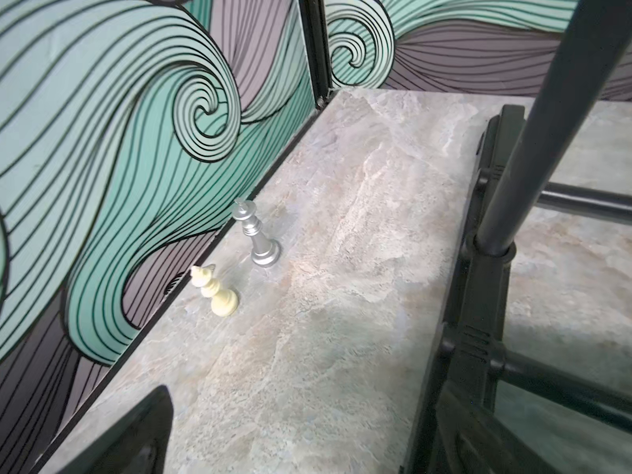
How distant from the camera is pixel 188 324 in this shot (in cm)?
25.7

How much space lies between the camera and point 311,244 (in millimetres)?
291

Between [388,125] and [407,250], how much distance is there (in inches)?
8.30

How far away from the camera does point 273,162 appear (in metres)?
0.471

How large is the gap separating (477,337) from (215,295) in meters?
0.208

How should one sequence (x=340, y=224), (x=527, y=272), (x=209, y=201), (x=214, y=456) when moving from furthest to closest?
1. (x=209, y=201)
2. (x=340, y=224)
3. (x=527, y=272)
4. (x=214, y=456)

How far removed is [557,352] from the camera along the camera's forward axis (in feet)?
0.646

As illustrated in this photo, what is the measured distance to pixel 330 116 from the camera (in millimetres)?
438

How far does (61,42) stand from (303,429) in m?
0.327

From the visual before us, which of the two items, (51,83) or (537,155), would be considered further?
(51,83)

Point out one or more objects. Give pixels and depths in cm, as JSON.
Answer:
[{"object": "silver chess king", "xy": [257, 234], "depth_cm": 25.9}]

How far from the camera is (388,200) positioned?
1.017 feet

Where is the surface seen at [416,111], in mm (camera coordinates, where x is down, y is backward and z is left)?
(-172, -402, -147)

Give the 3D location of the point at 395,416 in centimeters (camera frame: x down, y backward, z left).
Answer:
(11.8, -18.8, -5.6)

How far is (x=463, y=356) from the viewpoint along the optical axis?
16.9 cm

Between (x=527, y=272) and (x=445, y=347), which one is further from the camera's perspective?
(x=527, y=272)

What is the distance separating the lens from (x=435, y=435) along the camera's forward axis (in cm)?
14.7

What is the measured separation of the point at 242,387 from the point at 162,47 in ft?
1.032
